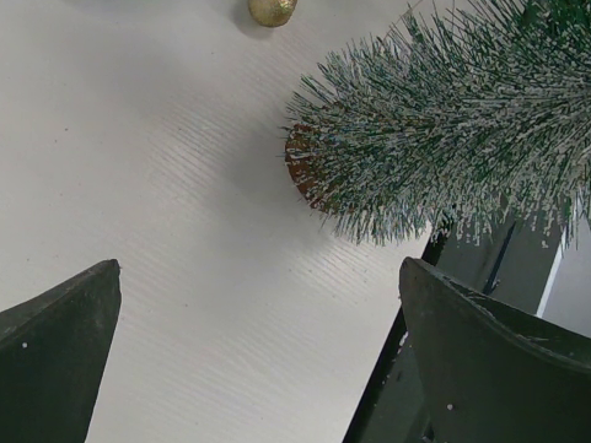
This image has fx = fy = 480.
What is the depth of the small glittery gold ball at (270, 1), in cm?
36.0
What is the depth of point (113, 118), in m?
0.33
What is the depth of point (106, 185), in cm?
31.9
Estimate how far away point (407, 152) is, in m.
0.25
